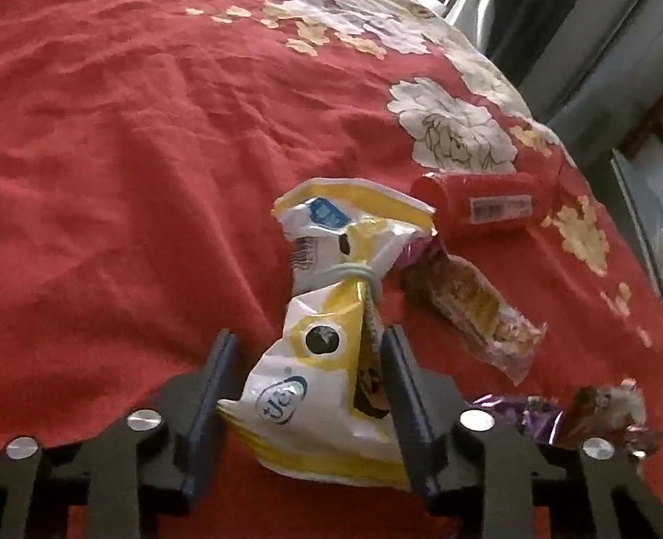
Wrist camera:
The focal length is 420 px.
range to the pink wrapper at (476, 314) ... 16 cm
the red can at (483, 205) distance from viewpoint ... 19 cm
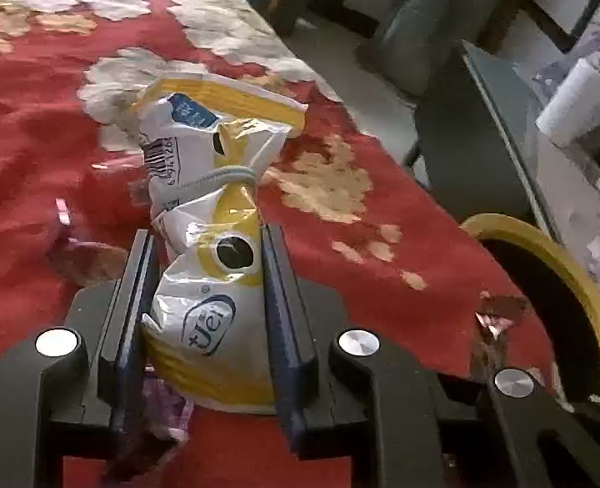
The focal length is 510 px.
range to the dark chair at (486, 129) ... 108 cm
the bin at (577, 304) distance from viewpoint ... 56 cm
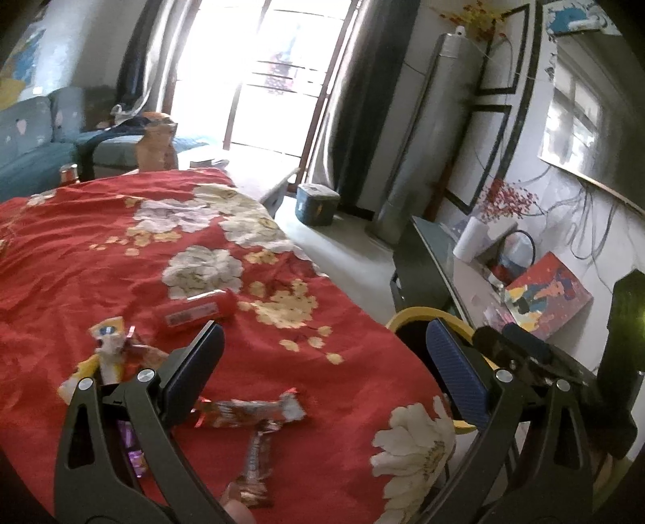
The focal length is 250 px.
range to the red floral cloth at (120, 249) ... 27 cm
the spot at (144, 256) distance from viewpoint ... 28 cm
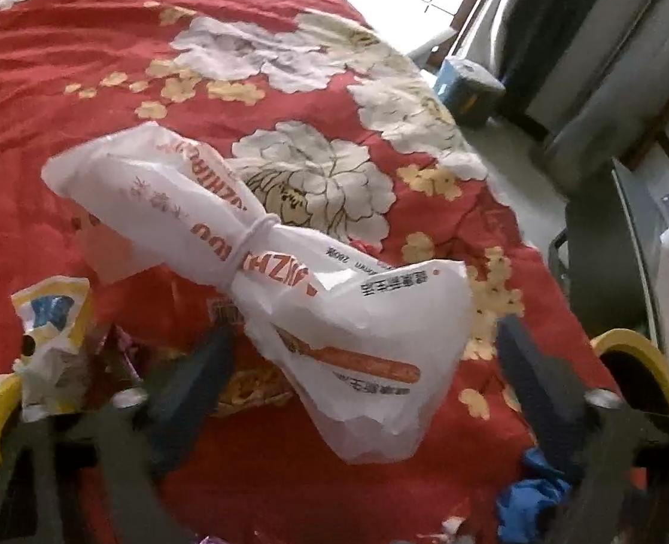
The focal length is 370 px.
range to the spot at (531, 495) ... 12 cm
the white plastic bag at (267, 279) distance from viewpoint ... 11 cm
